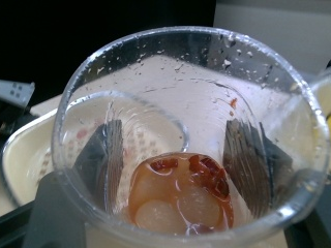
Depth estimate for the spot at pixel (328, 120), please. Roughly 0.25 m
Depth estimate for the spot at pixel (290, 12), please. Roughly 1.39 m
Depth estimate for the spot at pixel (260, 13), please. Roughly 1.51 m
